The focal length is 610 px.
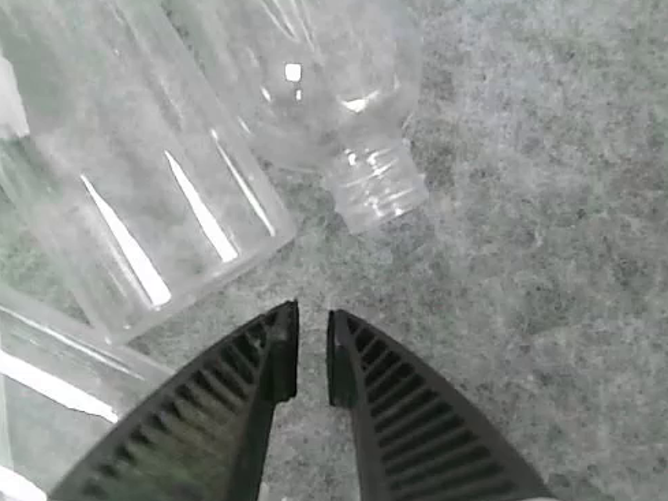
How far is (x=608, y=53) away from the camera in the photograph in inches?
6.15

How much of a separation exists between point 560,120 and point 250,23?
3.29 inches

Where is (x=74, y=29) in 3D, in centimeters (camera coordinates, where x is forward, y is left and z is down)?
(16.1, 6.7, -5.7)

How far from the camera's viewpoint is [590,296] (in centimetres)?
15.0

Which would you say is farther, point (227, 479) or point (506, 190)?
point (506, 190)

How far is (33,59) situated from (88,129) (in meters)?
0.024

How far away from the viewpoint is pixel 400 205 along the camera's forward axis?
0.153 m

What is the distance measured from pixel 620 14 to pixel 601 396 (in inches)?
3.87

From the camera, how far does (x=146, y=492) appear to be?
86 millimetres

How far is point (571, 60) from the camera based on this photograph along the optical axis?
156 millimetres

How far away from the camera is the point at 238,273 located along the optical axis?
0.500 feet

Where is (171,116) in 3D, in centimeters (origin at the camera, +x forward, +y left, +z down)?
(15.7, 4.1, -3.4)

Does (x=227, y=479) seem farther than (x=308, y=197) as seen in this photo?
No

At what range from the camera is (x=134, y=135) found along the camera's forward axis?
15.7 centimetres

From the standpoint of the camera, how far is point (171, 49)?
159 millimetres

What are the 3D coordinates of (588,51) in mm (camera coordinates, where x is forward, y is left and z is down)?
(157, -66, -52)

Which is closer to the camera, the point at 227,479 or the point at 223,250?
the point at 227,479

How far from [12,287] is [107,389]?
0.113ft

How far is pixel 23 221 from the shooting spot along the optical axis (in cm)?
15.5
